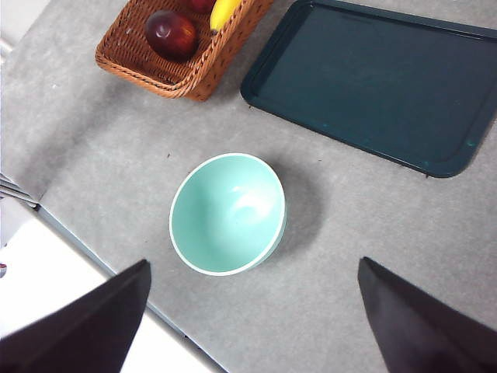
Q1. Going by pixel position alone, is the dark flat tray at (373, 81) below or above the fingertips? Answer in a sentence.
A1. The dark flat tray at (373, 81) appears above the fingertips in the picture.

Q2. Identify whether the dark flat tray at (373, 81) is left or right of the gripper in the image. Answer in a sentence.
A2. The dark flat tray at (373, 81) is positioned to the gripper's right.

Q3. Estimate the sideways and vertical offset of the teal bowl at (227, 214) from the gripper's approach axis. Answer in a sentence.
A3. To line the gripper up with the teal bowl at (227, 214) in its own frame, it should move 3.1 centimetres to the left and 9.8 centimetres down.

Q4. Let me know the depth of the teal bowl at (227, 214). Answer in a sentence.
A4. Measured from the camera, the teal bowl at (227, 214) is 38.8 centimetres away.

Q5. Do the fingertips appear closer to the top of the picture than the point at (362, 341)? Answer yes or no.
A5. Yes.

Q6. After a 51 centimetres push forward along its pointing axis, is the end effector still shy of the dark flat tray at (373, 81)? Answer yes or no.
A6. No

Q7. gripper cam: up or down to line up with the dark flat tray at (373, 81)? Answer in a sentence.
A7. Going by the hand-eye camera, the hand must shift toward the dark flat tray at (373, 81) up.

